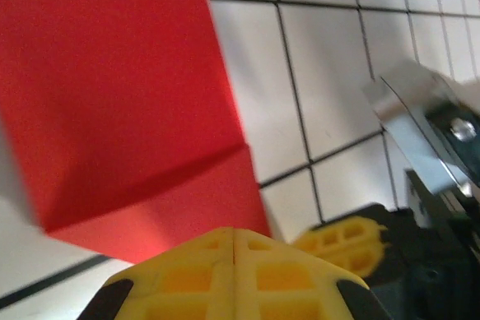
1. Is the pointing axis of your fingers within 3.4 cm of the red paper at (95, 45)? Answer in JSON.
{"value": false}
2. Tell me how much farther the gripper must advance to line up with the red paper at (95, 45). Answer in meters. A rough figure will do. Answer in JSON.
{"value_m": 0.06}
